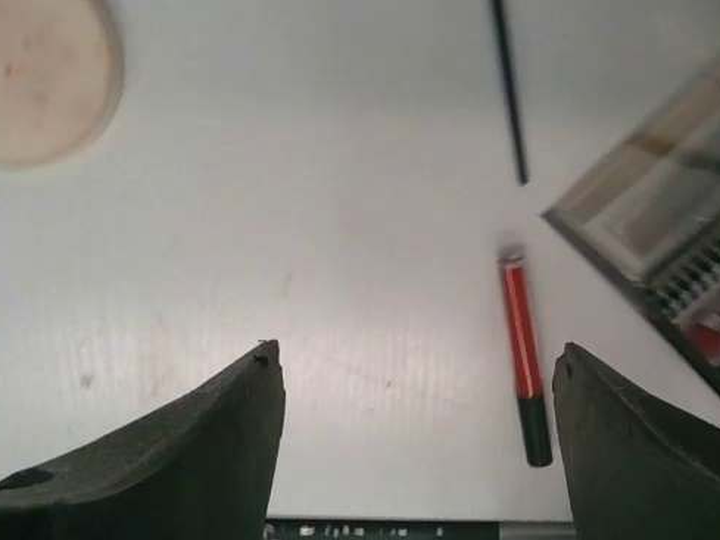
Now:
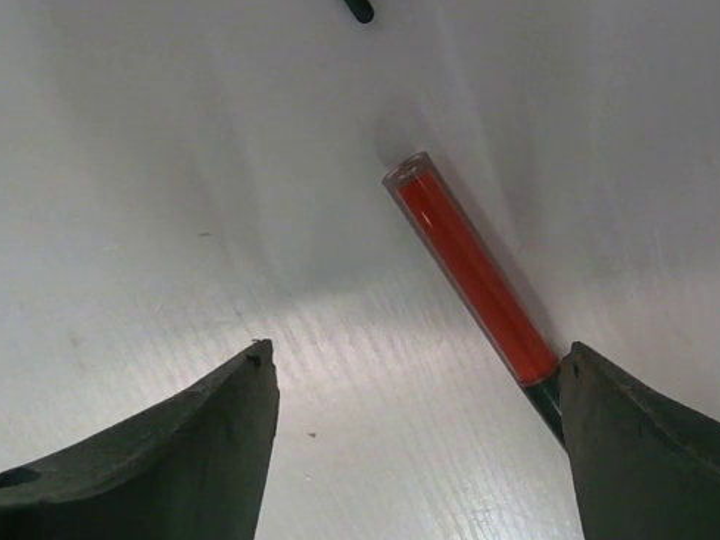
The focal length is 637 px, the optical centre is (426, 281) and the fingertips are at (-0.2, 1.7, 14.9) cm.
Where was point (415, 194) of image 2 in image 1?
[512, 275]
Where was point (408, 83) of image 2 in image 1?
[528, 221]
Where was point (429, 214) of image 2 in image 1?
[516, 286]
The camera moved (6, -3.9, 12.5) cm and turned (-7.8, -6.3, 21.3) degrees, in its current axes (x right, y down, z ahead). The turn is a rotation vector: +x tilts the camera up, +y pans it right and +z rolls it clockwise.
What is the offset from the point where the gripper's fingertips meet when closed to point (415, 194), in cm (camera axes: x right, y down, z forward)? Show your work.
Match in image 1: (512, 275)
Lens distortion: small
Corrected for the turn = (512, 275) rotated by (7.8, 6.3, -21.3) degrees = (560, 143)
Disparity in x = 560 - 415 = 145 px
Pixels from centre = 560 - 426 = 134 px
Depth = (focal length * move right - pixels from centre * move ahead) / disparity = (637 * 6 - 134 * 12.5) / 145 = (3822 - 1675) / 145 = 2147 / 145 = 14.8 cm
Right of the camera = (x - centre x) * depth / focal length = (415 - 426) * 14.8 / 637 = -0.3 cm
Down from the camera = (y - centre y) * depth / focal length = (194 - 281) * 14.8 / 637 = -2.0 cm
From the fingertips = (right, down, depth) - fingertips = (-0.3, -2.0, 14.8) - (-0.2, 1.7, 14.9) = (-0.1, -3.7, -0.1) cm
Between the fingers? no
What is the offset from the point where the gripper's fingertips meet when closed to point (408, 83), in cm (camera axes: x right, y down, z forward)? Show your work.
Match in image 1: (528, 221)
Lens distortion: small
Corrected for the turn = (528, 221) rotated by (7.8, 6.3, -21.3) degrees = (557, 83)
Disparity in x = 557 - 408 = 149 px
Pixels from centre = 557 - 426 = 131 px
Depth = (focal length * move right - pixels from centre * move ahead) / disparity = (637 * 6 - 131 * 12.5) / 149 = (3822 - 1637.5) / 149 = 2184.5 / 149 = 14.7 cm
Right of the camera = (x - centre x) * depth / focal length = (408 - 426) * 14.7 / 637 = -0.4 cm
Down from the camera = (y - centre y) * depth / focal length = (83 - 281) * 14.7 / 637 = -4.6 cm
From the fingertips = (right, down, depth) - fingertips = (-0.4, -4.6, 14.7) - (-0.2, 1.7, 14.9) = (-0.2, -6.3, -0.2) cm
Between the fingers? no
